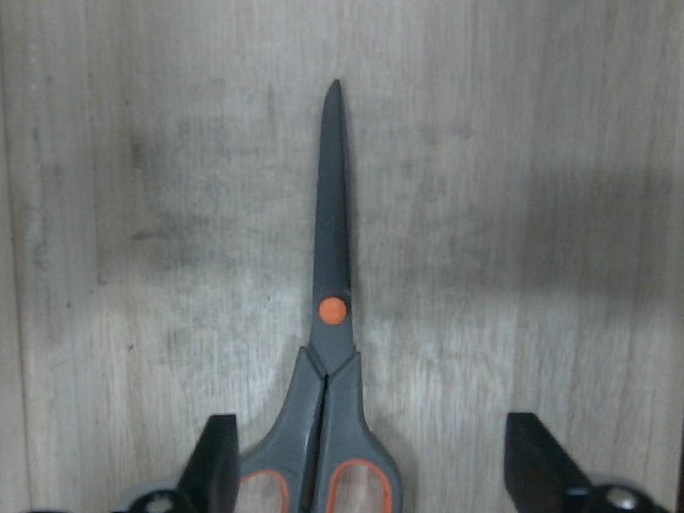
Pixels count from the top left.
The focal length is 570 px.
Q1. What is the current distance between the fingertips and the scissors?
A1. about 2 in

